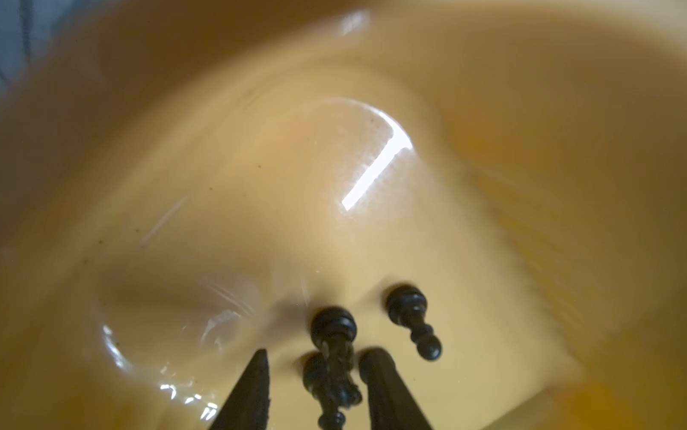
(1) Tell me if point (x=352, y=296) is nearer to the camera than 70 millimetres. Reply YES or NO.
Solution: NO.
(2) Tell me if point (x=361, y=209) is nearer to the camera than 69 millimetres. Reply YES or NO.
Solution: NO.
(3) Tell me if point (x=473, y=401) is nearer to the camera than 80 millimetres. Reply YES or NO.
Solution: NO.
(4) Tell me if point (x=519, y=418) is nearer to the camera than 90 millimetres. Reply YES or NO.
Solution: NO.
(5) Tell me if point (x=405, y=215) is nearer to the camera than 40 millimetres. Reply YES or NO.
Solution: NO.
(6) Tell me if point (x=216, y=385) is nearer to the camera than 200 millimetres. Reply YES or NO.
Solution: YES.
